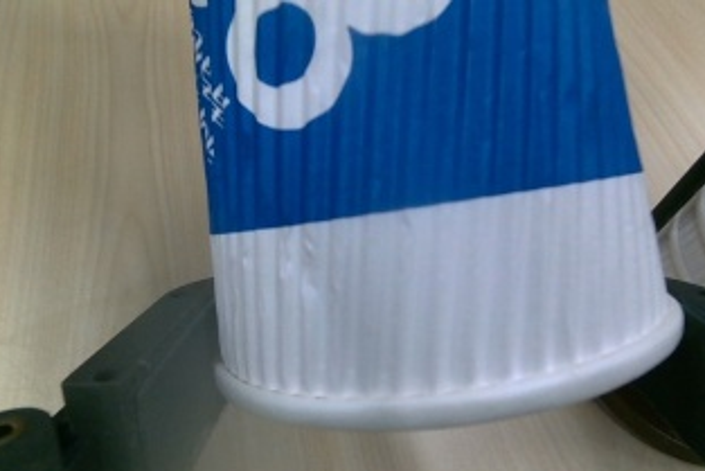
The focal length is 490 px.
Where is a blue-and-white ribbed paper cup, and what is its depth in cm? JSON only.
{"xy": [444, 298], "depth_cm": 6.0}
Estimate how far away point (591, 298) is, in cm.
6.2
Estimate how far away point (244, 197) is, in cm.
6.5
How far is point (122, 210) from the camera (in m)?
0.218
